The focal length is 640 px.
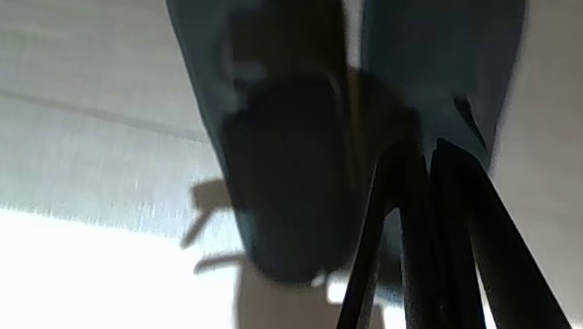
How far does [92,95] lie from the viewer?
1.410ft

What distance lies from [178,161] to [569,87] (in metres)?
0.273

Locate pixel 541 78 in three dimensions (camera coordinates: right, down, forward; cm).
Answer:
(17.5, -6.1, 42.7)

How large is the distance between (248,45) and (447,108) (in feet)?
0.448

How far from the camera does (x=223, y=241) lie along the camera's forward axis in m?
0.432

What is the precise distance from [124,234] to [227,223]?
67 mm

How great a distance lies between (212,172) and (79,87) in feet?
0.329

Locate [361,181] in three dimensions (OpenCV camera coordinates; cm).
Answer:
(4.7, 1.1, 41.8)

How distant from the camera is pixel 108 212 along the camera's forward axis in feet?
1.415

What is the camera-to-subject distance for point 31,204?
43.2 centimetres

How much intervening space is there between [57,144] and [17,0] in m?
0.093

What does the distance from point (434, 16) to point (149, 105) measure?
0.195 metres

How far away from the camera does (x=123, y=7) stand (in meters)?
0.428

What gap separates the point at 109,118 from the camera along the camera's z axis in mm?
430

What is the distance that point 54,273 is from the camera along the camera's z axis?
1.419ft

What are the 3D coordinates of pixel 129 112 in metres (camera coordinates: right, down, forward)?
(-0.103, -0.033, 0.430)

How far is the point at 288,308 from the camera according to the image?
433mm

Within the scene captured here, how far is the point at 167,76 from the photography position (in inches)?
16.91
